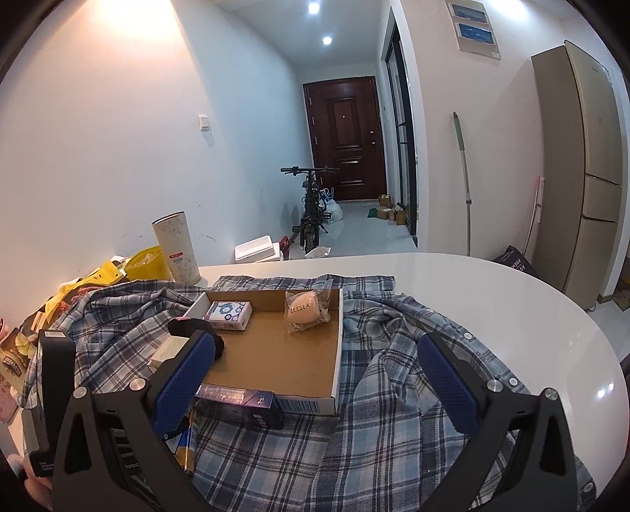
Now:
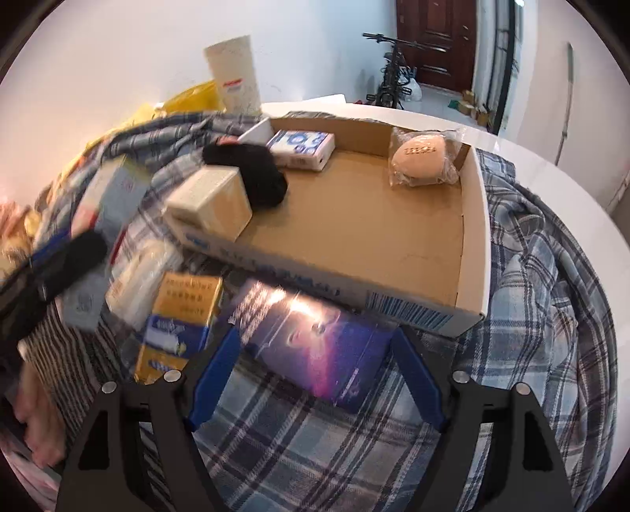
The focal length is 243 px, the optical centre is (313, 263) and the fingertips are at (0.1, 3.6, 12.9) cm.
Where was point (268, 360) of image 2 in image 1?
[225, 440]
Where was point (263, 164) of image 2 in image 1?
[206, 333]
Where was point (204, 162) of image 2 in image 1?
[169, 332]
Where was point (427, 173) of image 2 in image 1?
[309, 320]
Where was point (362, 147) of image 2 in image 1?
[270, 307]
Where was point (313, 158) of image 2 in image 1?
[237, 323]
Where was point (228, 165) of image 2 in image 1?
[184, 336]
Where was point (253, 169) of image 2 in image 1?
[199, 337]
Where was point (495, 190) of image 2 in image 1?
[366, 312]
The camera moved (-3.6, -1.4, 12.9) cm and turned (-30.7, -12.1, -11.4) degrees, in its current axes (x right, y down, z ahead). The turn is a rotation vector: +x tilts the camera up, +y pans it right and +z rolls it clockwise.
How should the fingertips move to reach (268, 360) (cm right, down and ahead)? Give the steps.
Match in image 1: (225, 440)
Lens distortion: too large to triangulate
Depth: about 11.9 cm
Right of the camera: about -2.4 cm
Down from the camera: about 5.1 cm
Offset = (right, down, depth) - fingertips = (-2.4, 5.1, 11.9) - (0.1, 3.6, 12.9) = (-2.5, 1.5, -1.0) cm
Between the fingers? maybe
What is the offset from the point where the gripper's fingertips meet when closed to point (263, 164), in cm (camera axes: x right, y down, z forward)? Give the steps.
Match in image 1: (206, 333)
Lens distortion: too large to triangulate
Depth: about 18.0 cm
Right of the camera: about -4.0 cm
Down from the camera: about -7.9 cm
Offset = (right, down, depth) - fingertips = (-4.0, -7.9, 18.0) - (0.1, 3.6, 12.9) = (-4.1, -11.5, 5.1) cm
Between the fingers? no
